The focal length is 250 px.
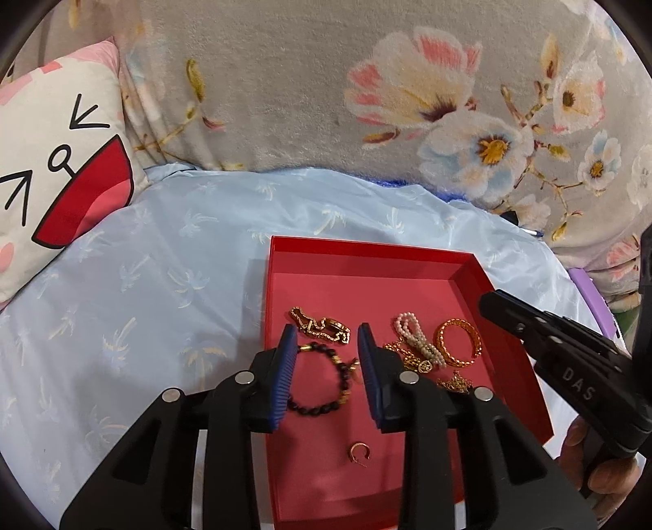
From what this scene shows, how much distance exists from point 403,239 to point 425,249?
63mm

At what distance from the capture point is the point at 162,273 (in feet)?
0.725

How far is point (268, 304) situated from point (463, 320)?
0.692ft

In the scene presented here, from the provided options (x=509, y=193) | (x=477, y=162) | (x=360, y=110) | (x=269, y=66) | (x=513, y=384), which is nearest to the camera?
(x=513, y=384)

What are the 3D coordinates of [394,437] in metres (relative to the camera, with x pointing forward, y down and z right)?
(0.161, 0.138, 0.055)

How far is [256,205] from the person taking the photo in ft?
1.032

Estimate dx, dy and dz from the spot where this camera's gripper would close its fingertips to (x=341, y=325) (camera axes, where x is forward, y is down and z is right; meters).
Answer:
(0.079, 0.016, 0.013)

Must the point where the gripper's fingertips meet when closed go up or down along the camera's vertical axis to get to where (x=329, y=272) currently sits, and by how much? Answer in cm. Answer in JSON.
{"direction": "up", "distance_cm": 2.6}

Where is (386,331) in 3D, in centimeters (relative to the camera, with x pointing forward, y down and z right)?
(23.4, 6.5, 5.9)

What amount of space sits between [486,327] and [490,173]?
29.3 cm

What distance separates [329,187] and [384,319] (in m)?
0.219

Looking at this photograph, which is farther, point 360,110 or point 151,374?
point 360,110

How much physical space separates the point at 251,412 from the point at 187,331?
160 millimetres

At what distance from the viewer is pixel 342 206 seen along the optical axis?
33.0 cm

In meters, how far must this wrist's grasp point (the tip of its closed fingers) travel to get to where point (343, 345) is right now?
0.094

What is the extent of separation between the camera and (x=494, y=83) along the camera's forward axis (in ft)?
0.742

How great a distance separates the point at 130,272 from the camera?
0.213m

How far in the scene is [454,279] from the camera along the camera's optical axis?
300mm

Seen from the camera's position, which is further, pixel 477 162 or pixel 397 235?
pixel 477 162

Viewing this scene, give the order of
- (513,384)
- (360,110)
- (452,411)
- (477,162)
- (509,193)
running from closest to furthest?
1. (452,411)
2. (513,384)
3. (360,110)
4. (477,162)
5. (509,193)

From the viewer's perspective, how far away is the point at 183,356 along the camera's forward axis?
0.574 feet

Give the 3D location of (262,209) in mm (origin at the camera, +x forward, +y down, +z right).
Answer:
(312, -72, -83)

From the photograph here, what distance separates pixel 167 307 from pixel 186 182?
8.31 inches

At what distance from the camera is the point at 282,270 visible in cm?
25.5

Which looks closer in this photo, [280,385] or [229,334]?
[280,385]

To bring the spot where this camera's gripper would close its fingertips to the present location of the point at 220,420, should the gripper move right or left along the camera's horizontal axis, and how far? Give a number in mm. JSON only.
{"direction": "left", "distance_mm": 29}

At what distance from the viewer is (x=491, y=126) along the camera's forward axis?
289 mm
